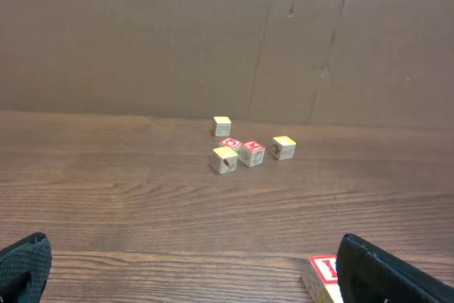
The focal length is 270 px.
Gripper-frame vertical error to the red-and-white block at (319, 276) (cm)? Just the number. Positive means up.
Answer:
-14.0
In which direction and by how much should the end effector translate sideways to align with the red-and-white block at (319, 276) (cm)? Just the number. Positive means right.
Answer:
11.9
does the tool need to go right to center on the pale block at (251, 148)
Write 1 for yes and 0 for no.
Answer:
1
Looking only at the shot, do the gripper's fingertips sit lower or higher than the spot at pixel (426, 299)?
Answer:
higher
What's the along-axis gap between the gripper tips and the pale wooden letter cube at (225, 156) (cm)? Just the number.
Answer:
30.9
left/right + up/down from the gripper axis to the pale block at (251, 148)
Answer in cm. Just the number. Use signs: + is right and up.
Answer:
(10.2, -12.1)
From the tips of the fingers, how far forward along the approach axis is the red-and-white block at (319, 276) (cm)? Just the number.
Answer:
10.3
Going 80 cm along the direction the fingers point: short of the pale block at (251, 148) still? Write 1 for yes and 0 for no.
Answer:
0
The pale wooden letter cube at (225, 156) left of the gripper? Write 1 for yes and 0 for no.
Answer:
0
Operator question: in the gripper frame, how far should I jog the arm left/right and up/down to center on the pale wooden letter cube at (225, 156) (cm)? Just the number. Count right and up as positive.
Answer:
(5.5, -12.1)
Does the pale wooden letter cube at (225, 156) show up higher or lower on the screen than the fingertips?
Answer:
higher
